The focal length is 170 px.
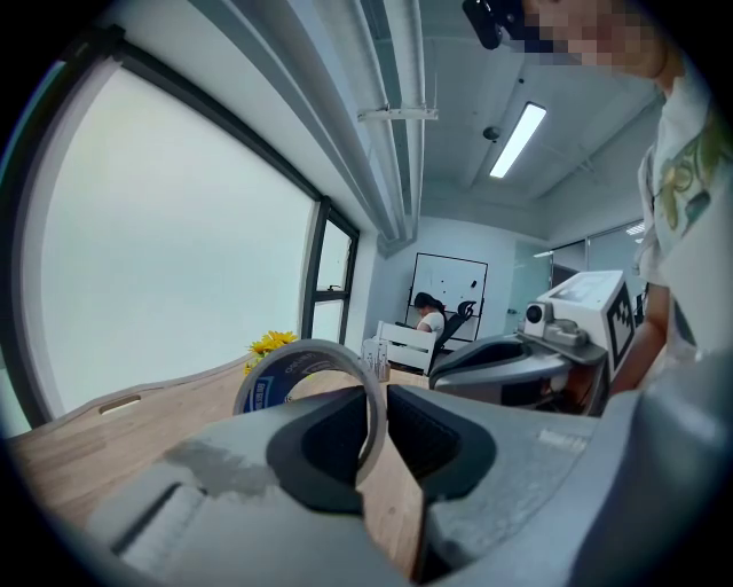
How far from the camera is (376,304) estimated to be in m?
2.66

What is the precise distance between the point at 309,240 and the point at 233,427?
1510 millimetres

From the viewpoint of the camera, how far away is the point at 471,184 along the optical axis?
2438 millimetres

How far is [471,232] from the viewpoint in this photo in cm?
252.6

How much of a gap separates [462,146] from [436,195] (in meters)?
0.97

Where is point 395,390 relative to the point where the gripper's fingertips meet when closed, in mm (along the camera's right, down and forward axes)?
(9, 5, -10)

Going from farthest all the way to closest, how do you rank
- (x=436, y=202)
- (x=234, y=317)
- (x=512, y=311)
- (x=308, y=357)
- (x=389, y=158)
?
(x=436, y=202) > (x=512, y=311) > (x=389, y=158) > (x=234, y=317) > (x=308, y=357)

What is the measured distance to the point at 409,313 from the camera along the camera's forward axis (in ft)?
8.84

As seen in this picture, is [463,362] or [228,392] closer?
[463,362]

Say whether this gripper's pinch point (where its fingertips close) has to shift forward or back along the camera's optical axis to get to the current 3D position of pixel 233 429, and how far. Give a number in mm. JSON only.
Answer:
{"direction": "back", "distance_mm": 64}

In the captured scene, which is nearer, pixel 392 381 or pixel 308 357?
pixel 308 357

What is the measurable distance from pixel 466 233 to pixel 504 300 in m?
1.27

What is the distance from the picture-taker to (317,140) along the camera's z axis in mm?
709

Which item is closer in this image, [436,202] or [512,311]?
[512,311]

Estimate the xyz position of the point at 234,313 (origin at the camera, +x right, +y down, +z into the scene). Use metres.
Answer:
(-0.755, 0.097, 0.834)

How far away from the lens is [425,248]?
272.3cm

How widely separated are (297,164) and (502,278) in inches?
120.54

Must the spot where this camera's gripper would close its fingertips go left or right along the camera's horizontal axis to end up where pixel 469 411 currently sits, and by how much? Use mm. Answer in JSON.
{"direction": "right", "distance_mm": 34}

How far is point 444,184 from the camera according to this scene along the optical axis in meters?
2.63

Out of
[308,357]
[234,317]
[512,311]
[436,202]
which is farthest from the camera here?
[436,202]

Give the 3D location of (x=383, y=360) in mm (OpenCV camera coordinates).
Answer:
(53, 223, 578)

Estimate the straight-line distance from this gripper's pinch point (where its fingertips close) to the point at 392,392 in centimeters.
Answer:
1.4

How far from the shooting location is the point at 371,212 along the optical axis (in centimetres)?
177.8

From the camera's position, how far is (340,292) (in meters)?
2.05

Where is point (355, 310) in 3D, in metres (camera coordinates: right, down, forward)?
(-0.160, 0.180, 2.251)

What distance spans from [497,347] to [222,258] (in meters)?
1.05

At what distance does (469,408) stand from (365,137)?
1.30 meters
